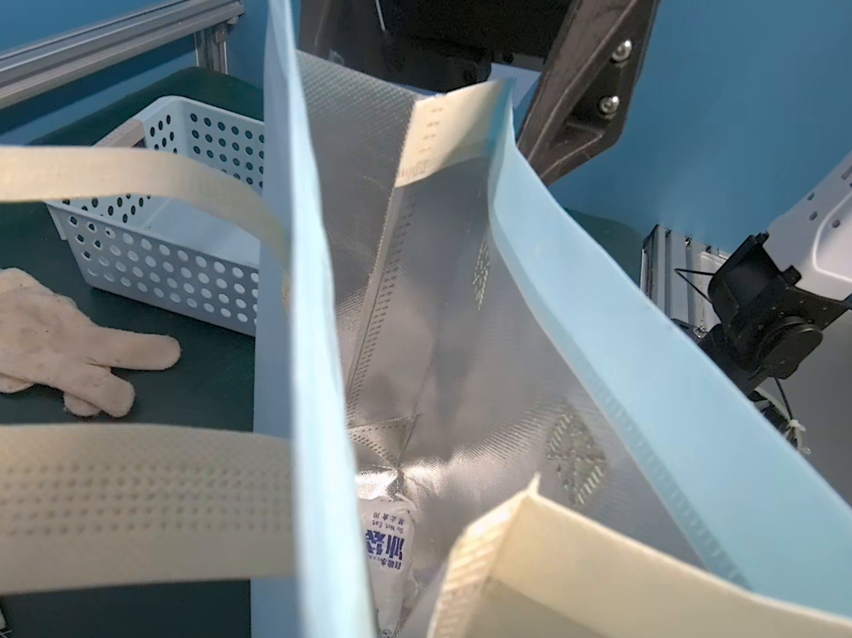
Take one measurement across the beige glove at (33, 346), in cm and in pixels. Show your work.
Actual size ~ 7.8 cm
Edge pixels: (20, 390), (51, 292)
Size in the image = sqrt((51 - 20)**2 + (390 - 292)**2) = 103 px
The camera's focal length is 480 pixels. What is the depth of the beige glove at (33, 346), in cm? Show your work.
Depth = focal length * actual size / size in the image = 480 * 7.8 / 103 = 36.3 cm
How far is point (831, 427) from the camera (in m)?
0.508
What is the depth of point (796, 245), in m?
0.367
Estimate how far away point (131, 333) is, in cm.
38.6
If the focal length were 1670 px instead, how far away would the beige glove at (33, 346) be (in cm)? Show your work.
Depth = focal length * actual size / size in the image = 1670 * 7.8 / 103 = 126.5 cm
